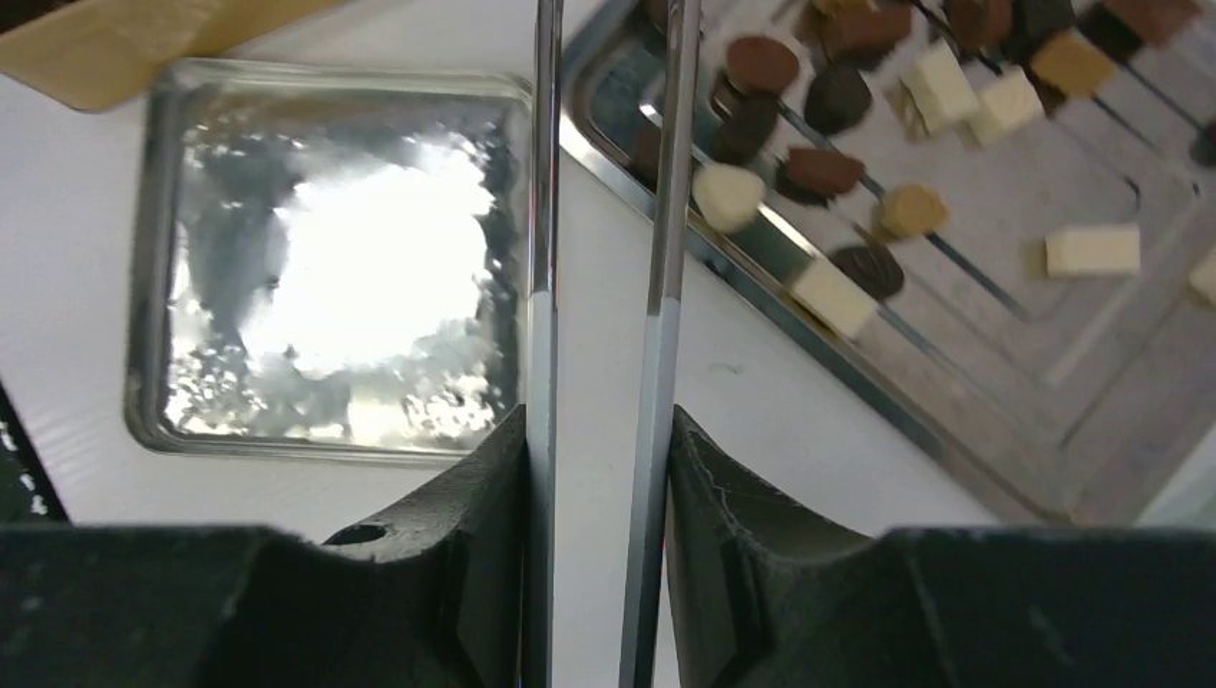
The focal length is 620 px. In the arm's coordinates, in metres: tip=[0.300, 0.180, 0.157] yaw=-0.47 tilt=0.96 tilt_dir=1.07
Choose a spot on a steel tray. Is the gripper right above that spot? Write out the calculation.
Steel tray: pixel (1033, 373)
Going straight down, the gripper lands at: (588, 402)
Offset right in the picture ≈ 0.215 m
Offset up in the picture ≈ 0.013 m
Picture right, in the arm's axes = (cos(yaw), sin(yaw)) = (cos(-0.47), sin(-0.47)) = (0.892, -0.453)
Picture up, in the arm's axes = (-sin(yaw), cos(yaw)) = (0.453, 0.892)
Move = offset right × picture right + offset up × picture up = 0.215 × (0.892, -0.453) + 0.013 × (0.453, 0.892) = (0.198, -0.086) m
New position = tip + move = (0.300, 0.180) + (0.198, -0.086) = (0.498, 0.094) m
Length of the move = √(0.198² + (-0.086)²) = 0.216 m
Lined up (within 0.02 m)? 0.216 ≥ 0.02, so no
